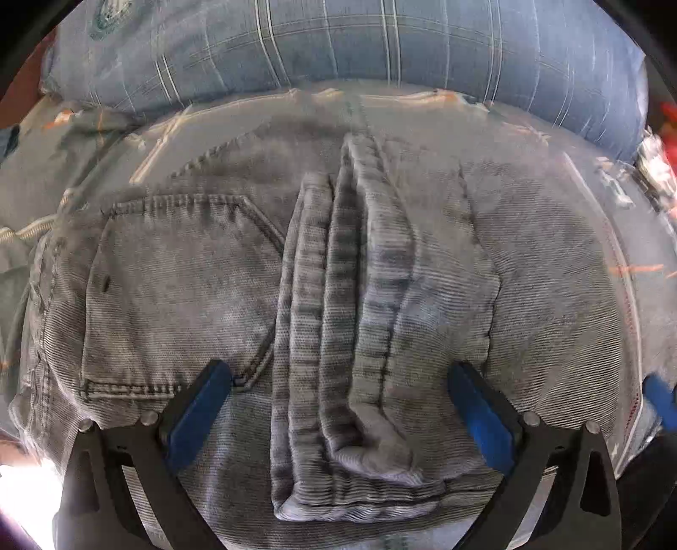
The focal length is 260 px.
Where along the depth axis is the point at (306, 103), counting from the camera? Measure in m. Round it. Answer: 0.22m
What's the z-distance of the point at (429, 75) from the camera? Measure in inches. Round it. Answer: 10in
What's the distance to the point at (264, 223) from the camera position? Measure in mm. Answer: 123mm
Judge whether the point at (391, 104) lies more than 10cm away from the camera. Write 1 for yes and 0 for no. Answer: 1
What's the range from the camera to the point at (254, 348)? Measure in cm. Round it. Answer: 10cm
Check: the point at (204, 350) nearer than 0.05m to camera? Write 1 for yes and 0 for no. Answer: 0
